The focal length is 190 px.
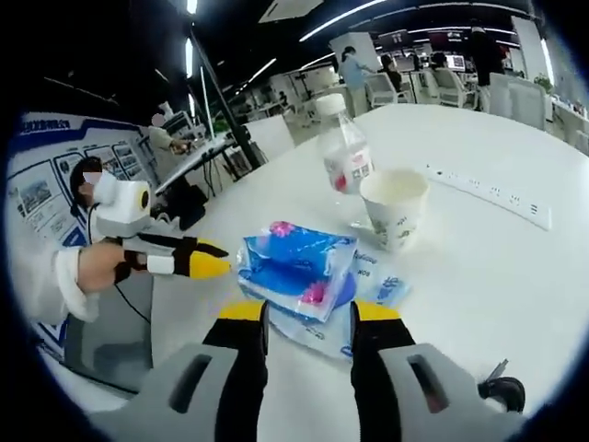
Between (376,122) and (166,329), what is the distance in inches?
32.50

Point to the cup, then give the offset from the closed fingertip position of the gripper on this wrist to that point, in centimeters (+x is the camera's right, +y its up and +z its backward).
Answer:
[394, 207], offset (7.0, 6.2, -3.6)

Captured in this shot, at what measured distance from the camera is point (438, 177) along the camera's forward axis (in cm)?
28.1

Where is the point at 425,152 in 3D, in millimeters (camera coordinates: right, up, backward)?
(269, 139, -358)

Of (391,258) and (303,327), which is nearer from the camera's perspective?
(303,327)

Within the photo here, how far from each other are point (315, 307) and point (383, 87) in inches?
119.18

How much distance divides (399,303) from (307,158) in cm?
46.4

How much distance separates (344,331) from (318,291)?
0.05 m

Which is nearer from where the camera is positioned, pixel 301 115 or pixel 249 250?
pixel 249 250

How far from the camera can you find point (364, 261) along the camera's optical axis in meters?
0.21

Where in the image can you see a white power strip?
(488, 193)

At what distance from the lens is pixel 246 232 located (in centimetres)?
35.8

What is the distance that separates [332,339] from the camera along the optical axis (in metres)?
0.15

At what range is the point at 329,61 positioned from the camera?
3874 mm

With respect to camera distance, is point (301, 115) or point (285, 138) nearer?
point (285, 138)

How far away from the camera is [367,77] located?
232.8cm

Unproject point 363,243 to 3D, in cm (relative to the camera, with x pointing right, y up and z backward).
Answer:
(7.6, -3.7, -24.0)

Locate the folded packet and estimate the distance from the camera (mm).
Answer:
[299, 269], 193 mm

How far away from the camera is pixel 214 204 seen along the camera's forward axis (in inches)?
21.10

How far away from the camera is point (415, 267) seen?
0.606ft
